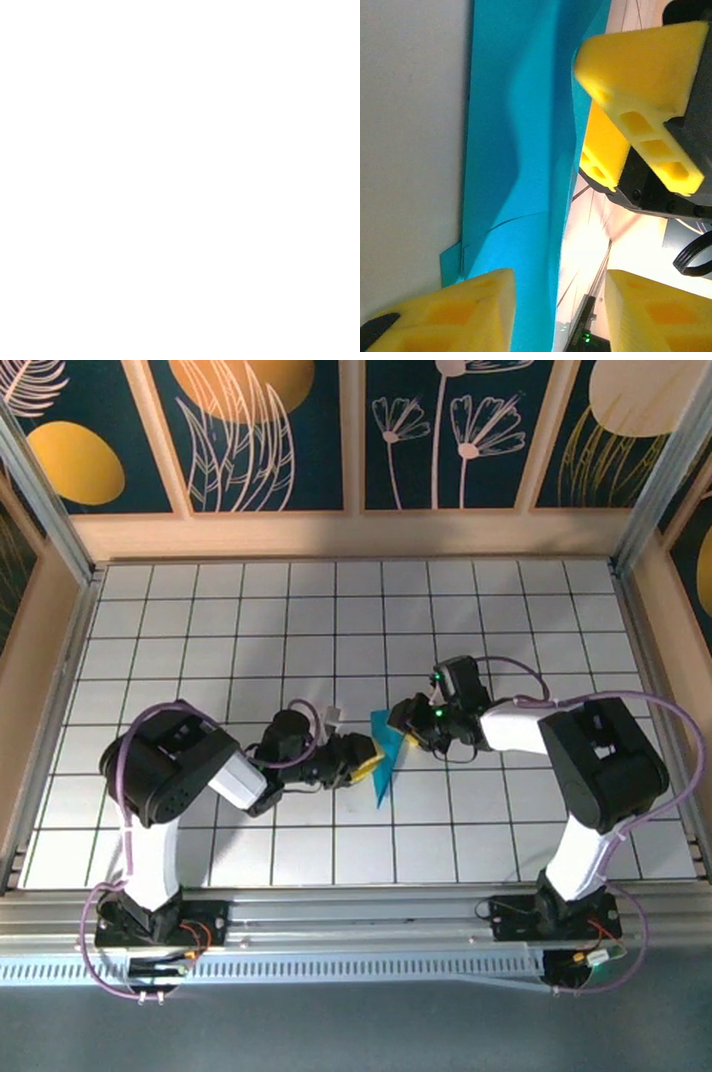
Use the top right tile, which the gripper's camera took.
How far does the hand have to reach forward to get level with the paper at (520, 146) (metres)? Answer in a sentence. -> Along the gripper's pointing direction, the paper at (520, 146) lies ahead of the fingertips by 0.025 metres.
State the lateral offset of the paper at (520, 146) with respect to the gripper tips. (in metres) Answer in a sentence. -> The side-to-side move that centers the gripper on the paper at (520, 146) is 0.013 metres to the left.
